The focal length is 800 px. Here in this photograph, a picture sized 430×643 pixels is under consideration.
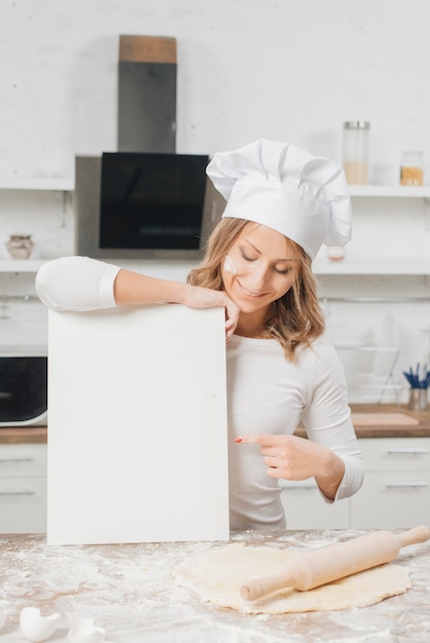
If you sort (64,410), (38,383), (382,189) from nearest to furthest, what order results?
(64,410) < (38,383) < (382,189)

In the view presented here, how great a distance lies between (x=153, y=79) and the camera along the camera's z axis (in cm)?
299

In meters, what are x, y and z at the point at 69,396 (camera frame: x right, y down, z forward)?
(-0.25, 0.13, 1.37)

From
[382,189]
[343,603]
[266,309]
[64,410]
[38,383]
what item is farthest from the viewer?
[382,189]

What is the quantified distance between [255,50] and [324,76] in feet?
0.99

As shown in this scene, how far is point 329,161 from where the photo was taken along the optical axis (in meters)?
1.46

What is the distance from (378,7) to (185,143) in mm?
982

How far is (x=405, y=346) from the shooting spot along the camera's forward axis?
3412 millimetres

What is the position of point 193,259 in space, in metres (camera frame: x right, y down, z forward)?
(-0.08, -0.25, 3.20)

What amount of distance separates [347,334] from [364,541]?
2.17 meters

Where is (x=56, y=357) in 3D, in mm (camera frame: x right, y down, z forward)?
(-273, 63, 1376)

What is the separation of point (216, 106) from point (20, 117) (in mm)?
782

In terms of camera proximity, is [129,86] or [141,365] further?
[129,86]

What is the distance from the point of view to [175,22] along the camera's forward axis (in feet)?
10.5

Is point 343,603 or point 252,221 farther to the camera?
point 252,221

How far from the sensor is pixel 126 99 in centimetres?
300

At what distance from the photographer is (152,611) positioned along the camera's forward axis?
3.54ft

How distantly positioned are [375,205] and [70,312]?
223 centimetres

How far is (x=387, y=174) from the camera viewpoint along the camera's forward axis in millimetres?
3359

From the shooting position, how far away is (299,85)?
3277 mm

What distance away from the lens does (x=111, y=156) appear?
2898 mm

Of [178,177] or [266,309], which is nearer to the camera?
[266,309]

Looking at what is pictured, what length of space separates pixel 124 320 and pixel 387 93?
2.33 metres
